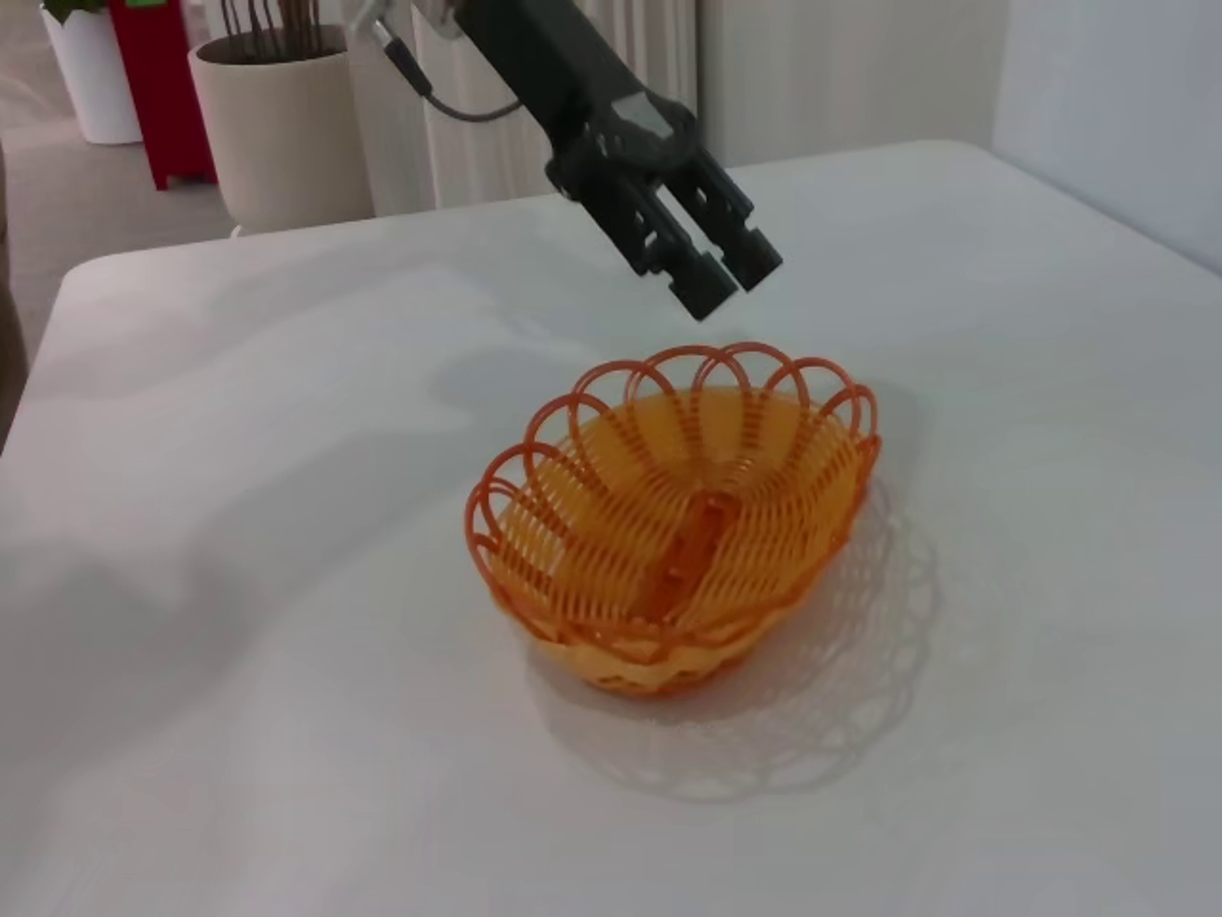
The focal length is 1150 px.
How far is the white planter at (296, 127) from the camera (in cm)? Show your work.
Actual size ~ 22.5 cm
Edge pixels: (209, 143), (354, 118)
Size in pixels = sqrt((354 - 209)**2 + (143 - 118)**2) = 147 px
Depth = focal length * actual size / size in pixels = 1150 * 22.5 / 147 = 176.0 cm
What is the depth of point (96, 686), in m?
0.360
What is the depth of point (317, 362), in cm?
54.7
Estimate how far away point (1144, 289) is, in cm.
56.5
